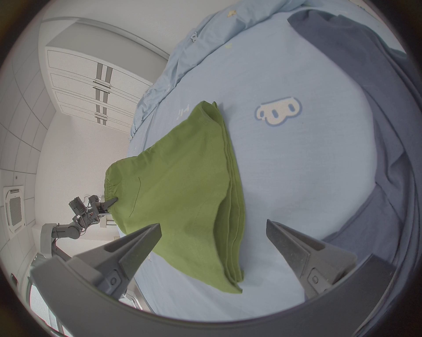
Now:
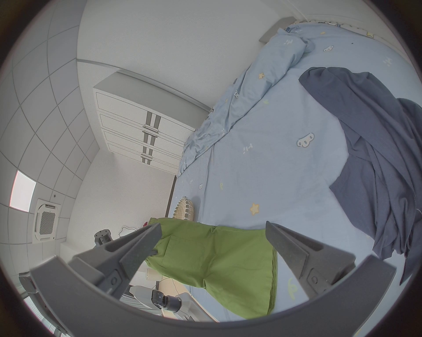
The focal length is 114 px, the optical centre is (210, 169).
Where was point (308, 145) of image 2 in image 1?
[282, 123]
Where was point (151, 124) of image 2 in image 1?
[103, 78]
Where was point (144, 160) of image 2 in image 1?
[99, 120]
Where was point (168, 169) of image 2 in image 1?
[125, 129]
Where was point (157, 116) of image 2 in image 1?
[108, 67]
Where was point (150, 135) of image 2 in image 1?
[101, 91]
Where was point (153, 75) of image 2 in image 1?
[114, 20]
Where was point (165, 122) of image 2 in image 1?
[117, 75]
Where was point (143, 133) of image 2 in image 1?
[95, 89]
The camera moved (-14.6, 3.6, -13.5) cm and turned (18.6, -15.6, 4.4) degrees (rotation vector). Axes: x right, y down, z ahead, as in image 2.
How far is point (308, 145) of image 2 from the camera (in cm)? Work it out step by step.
Same point in image 1: (282, 123)
Lens distortion: too large to triangulate
Depth by eye ≈ 22.8 cm
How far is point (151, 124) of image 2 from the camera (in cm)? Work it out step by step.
Same point in image 1: (103, 78)
Lens distortion: too large to triangulate
Depth by eye ≈ 137.7 cm
